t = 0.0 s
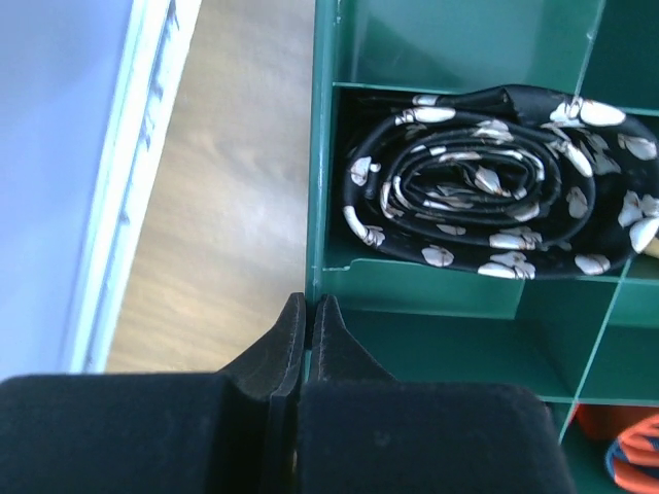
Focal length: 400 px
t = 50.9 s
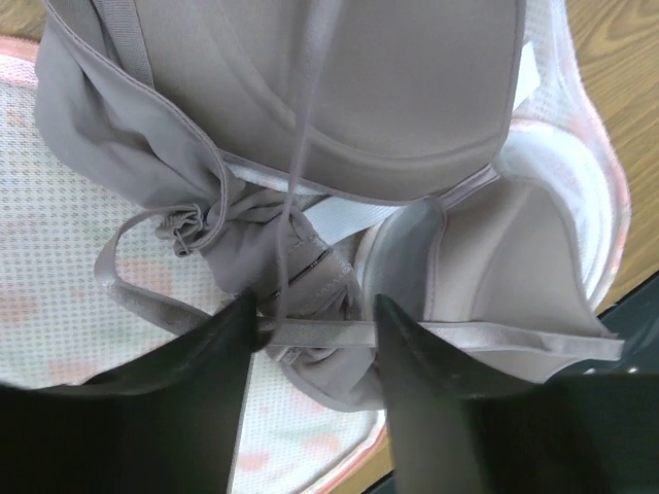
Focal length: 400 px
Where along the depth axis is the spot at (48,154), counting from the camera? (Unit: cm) 14.6 centimetres
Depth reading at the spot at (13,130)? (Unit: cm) 13.9 centimetres
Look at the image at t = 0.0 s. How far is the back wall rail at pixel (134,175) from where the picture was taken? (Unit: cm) 22.3 centimetres
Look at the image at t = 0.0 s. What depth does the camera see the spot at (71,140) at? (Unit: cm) 20.9 centimetres
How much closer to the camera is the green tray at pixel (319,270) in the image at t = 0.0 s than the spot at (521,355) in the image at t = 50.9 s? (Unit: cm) 7.7 centimetres
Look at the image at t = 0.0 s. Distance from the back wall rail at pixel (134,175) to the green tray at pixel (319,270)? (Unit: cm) 14.9 centimetres
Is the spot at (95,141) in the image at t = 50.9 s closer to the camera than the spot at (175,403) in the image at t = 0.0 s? Nope
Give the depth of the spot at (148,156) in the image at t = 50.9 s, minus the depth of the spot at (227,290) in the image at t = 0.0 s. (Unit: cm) -11.2 centimetres
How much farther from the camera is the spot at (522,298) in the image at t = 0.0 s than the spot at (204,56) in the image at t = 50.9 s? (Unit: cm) 9.7 centimetres
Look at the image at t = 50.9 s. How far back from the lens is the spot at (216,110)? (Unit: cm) 12.6 centimetres
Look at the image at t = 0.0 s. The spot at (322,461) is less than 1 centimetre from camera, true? Nope
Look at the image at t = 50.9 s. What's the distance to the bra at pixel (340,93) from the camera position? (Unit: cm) 13.5 centimetres
